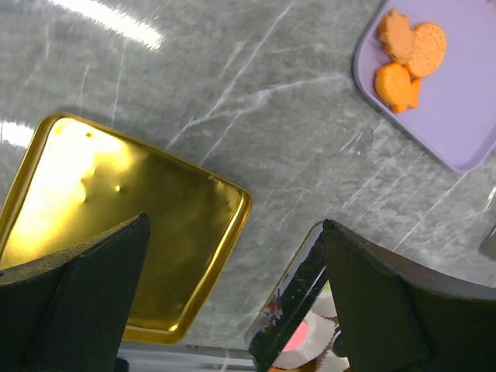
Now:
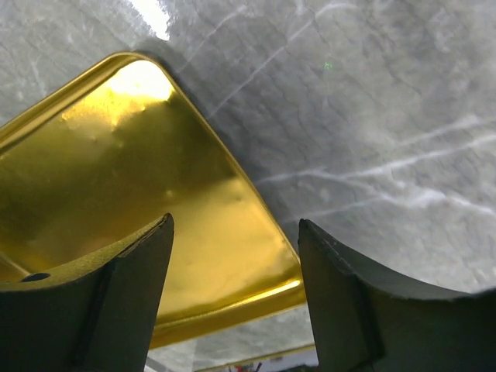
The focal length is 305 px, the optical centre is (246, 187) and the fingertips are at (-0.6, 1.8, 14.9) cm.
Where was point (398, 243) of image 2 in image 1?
[275, 134]
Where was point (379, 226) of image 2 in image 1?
[254, 131]
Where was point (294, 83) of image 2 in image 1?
[140, 84]
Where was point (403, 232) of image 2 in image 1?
[270, 125]
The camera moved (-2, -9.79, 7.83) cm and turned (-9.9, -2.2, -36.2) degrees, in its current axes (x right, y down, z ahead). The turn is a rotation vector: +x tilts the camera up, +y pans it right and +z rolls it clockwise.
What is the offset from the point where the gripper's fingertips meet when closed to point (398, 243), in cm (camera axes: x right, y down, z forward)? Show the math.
In image 1: (275, 134)
Lens distortion: small
Corrected for the turn = (275, 134) rotated by (9.9, 2.2, 36.2) degrees = (331, 113)
Parallax in y = 113 - 243 = -130 px
Pixels from centre = 113 - 187 = -74 px
Depth = (focal length * move down - pixels from centre * move ahead) / parallax = (305 * (-9.79) - (-74) * 7.83) / (-130) = (-2985.95 - (-579.42)) / (-130) = -2406.53 / (-130) = 18.5 cm
Right of the camera = (x - centre x) * depth / focal length = (398 - 246) * 18.5 / 305 = 9.2 cm
Down from the camera = (y - centre y) * depth / focal length = (243 - 187) * 18.5 / 305 = 3.4 cm
From the fingertips = (right, down, depth) - fingertips = (9.2, 3.4, 18.5) - (-0.6, 1.8, 14.9) = (9.8, 1.6, 3.6) cm
Between the fingers? no
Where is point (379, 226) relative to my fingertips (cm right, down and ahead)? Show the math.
In image 1: (254, 131)
Lens distortion: small
Corrected for the turn = (254, 131) rotated by (9.9, 2.2, 36.2) degrees = (315, 98)
Parallax in y = 98 - 226 = -128 px
Pixels from centre = 98 - 187 = -89 px
Depth = (focal length * move down - pixels from centre * move ahead) / parallax = (305 * (-9.79) - (-89) * 7.83) / (-128) = (-2985.95 - (-696.87)) / (-128) = -2289.08 / (-128) = 17.9 cm
Right of the camera = (x - centre x) * depth / focal length = (379 - 246) * 17.9 / 305 = 7.8 cm
Down from the camera = (y - centre y) * depth / focal length = (226 - 187) * 17.9 / 305 = 2.3 cm
From the fingertips = (right, down, depth) - fingertips = (7.8, 2.3, 17.9) - (-0.6, 1.8, 14.9) = (8.4, 0.5, 3.0) cm
Between the fingers? no
